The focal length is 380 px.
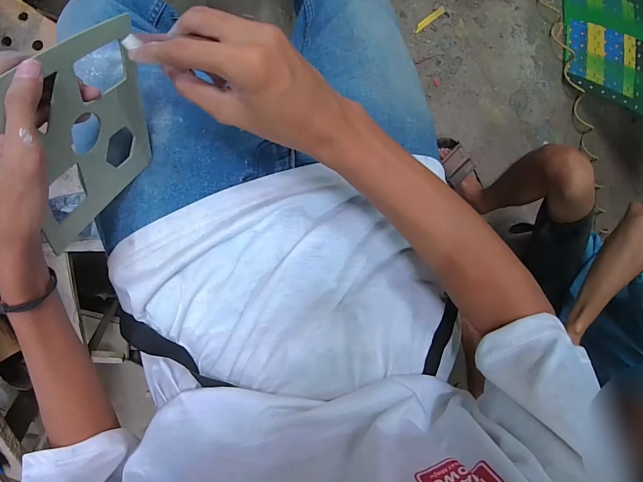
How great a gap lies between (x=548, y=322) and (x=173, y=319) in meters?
0.307

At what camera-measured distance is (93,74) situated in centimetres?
27.4

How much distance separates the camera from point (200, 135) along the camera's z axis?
30.1cm

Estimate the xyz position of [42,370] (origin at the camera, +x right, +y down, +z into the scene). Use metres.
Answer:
(-0.190, 0.089, 0.199)

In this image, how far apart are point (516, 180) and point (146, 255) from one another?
0.740 m

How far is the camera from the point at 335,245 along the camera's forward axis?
0.302 meters

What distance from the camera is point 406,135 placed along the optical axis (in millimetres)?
344

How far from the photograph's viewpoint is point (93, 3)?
27.3 cm

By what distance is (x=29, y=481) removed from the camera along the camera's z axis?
0.198m

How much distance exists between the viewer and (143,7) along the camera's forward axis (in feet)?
1.014

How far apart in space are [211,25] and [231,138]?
4.91 inches

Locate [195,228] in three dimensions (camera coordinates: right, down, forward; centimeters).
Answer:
(-10.1, -1.1, 29.5)

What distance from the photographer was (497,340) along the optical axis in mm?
270

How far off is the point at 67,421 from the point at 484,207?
36.78 inches

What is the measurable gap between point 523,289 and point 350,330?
0.144 metres

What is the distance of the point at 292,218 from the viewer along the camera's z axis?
1.002 ft

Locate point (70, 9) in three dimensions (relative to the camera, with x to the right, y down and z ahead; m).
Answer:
(-0.236, -0.255, 0.276)
